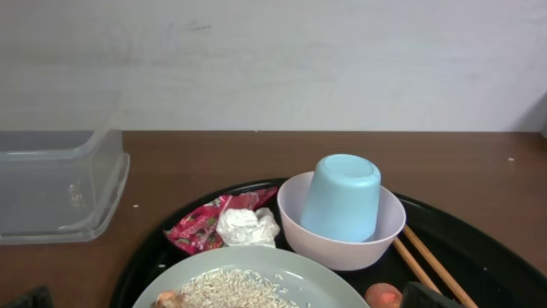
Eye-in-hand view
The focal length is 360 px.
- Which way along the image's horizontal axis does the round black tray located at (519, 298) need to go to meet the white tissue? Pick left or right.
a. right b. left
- b. left
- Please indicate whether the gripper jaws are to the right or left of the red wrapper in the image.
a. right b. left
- a. right
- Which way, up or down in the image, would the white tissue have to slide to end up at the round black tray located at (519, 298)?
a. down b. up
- a. down
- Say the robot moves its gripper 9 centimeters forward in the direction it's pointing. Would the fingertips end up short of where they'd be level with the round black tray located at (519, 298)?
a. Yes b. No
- a. Yes
